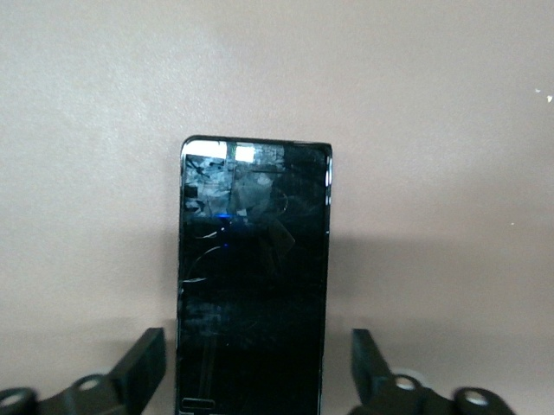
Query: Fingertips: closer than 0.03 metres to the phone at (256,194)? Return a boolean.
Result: False
